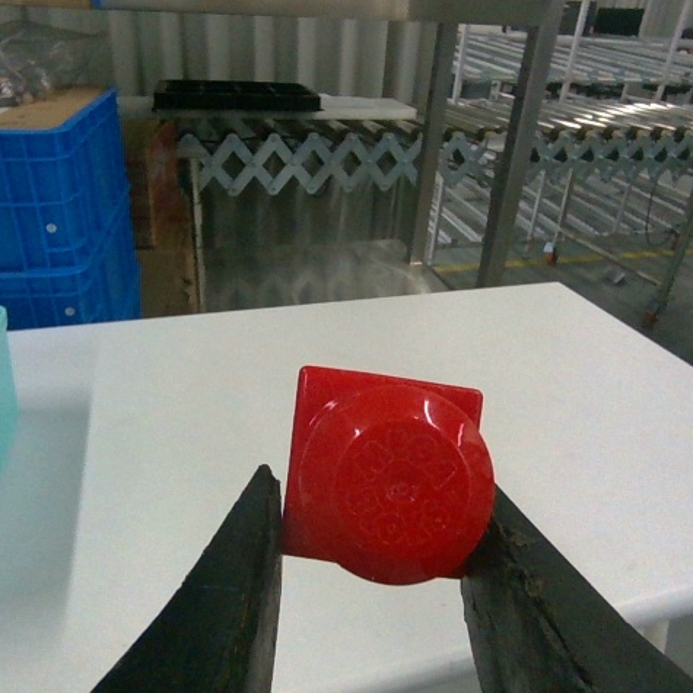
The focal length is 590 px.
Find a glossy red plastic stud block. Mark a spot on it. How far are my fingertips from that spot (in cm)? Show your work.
Where the fingertips would meet: pixel (362, 491), depth: about 10.1 cm
Glossy red plastic stud block: pixel (390, 467), depth: about 7.8 cm
Ahead = object depth - fingertip depth = 7.8 - 10.1 = -2.3 cm
Right of the fingertips: about 0.2 cm
Down from the fingertips: about -0.8 cm
Total distance = sqrt(ahead^2 + right^2 + down^2) = sqrt((-2.3)^2 + 0.2^2 + (-0.8)^2) = 2.4 cm
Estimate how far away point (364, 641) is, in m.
0.351
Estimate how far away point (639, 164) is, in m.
1.976
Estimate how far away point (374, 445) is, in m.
0.078
